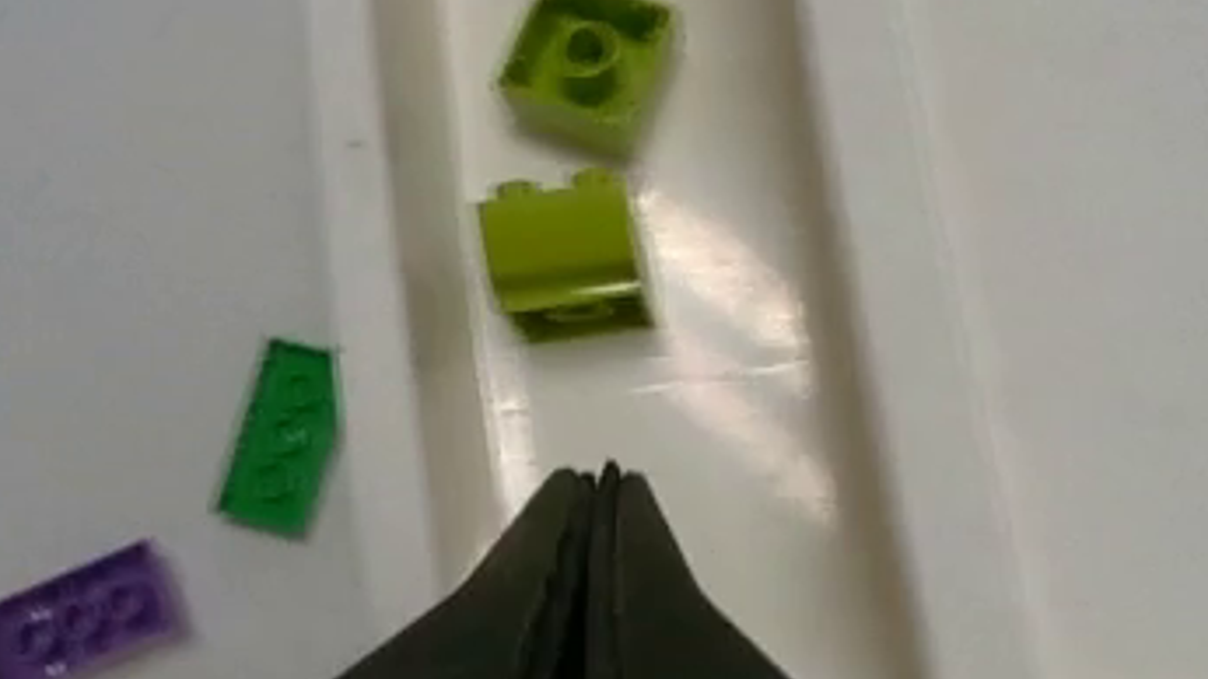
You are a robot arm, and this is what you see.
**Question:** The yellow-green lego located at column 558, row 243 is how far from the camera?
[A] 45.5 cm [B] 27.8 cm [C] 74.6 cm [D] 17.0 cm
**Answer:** [B] 27.8 cm

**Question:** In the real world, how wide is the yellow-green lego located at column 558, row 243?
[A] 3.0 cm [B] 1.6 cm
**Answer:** [A] 3.0 cm

